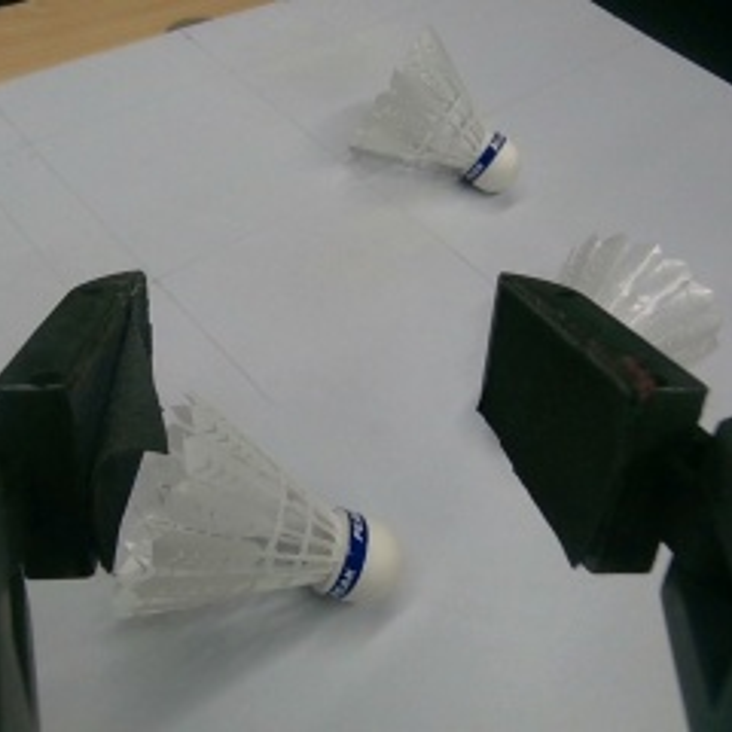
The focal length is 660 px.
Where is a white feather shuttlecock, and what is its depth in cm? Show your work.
Pixel: (638, 282)
Edges: (583, 246), (715, 335)
Apparent size = √((715 - 583)² + (335 - 246)²) = 159 px
Physical size ≈ 5.5 cm
Depth = focal length · physical size / apparent size = 660 · 5.5 / 159 = 22.8 cm
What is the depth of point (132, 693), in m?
0.181
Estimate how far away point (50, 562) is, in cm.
8.3
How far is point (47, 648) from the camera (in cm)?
18.5
